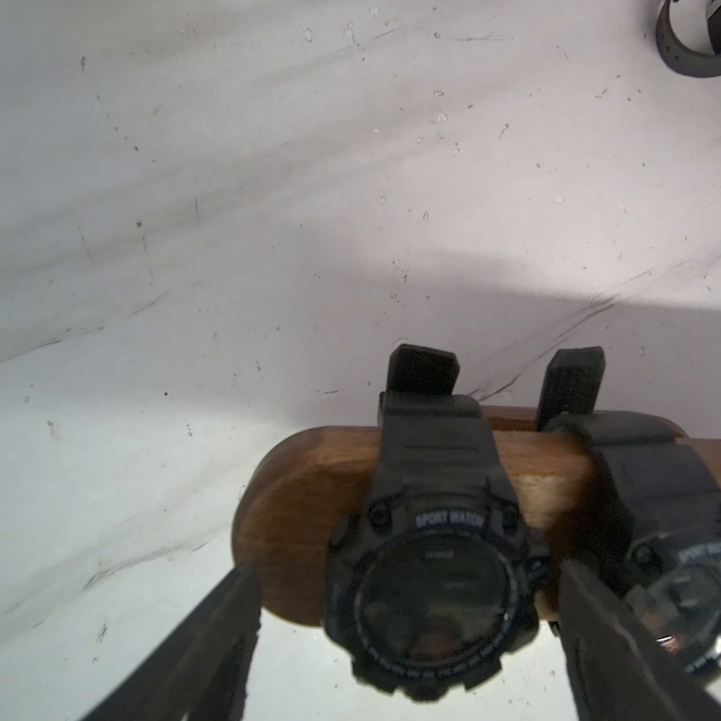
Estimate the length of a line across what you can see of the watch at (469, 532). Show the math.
Real span ≈ 4.3 cm
Endpoints: (361, 509), (547, 549)
Apparent span = √((547 − 361)² + (549 − 509)²) = 190 px
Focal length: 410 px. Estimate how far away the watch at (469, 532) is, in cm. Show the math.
Depth = focal length × real span / apparent span = 410 × 4.3 / 190 = 9.3 cm
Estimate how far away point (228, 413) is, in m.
0.178
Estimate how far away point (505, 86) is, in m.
0.199
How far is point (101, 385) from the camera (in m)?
0.171
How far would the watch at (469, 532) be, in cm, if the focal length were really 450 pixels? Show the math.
Depth = focal length × real span / apparent span = 450 × 4.3 / 190 = 10.2 cm
